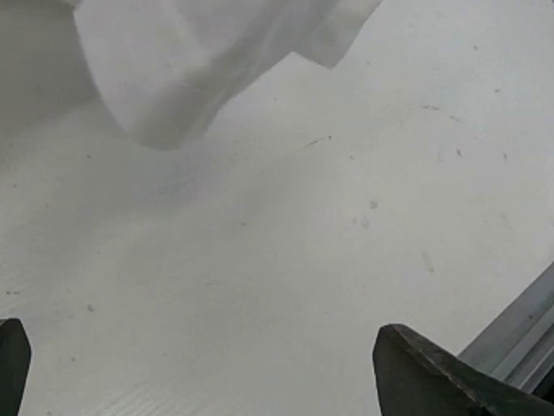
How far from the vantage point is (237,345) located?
30.7cm

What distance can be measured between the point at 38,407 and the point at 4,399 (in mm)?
127

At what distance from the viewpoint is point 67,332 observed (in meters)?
0.261

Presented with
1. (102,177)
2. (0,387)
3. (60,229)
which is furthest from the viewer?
(102,177)

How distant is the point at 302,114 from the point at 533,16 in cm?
30.2

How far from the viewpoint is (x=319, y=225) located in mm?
363

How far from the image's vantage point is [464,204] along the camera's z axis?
44.3cm

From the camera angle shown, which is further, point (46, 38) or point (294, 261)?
point (294, 261)

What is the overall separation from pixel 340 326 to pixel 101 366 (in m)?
0.138

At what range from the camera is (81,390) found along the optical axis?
0.843ft

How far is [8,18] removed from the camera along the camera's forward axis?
294 millimetres

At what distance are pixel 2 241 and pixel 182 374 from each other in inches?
3.90

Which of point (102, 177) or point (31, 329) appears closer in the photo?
point (31, 329)

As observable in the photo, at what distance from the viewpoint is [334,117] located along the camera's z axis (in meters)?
0.398

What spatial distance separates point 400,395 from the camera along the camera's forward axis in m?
0.128

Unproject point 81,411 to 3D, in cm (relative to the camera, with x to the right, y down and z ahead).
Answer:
(-8.2, 8.5, 25.4)

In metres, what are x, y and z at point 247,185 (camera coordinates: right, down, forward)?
(-0.016, -0.012, 0.343)
